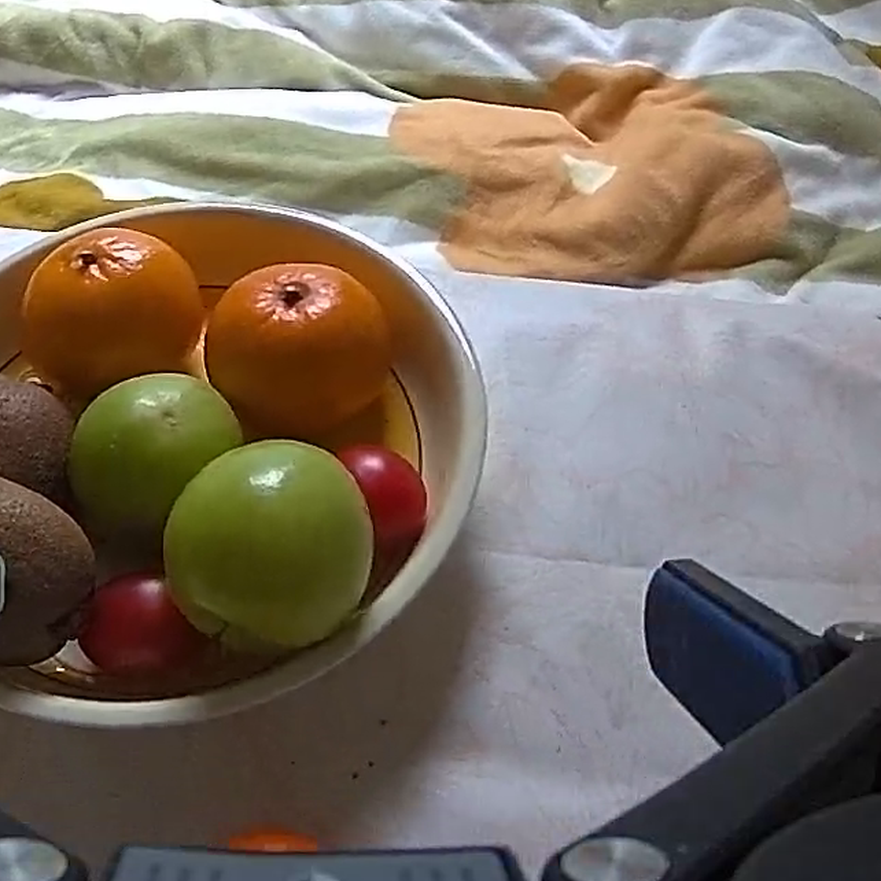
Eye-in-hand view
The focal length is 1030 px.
100 mm wide hole, the large green apple at (268, 538) pass or not
Return a boolean.
True
Depth estimate for the large green apple at (268, 538), please. No need to be exact.
243 mm.
Let me check the distance from the large green apple at (268, 538) to the bowl at (435, 402). No need to be exact.
95 mm.
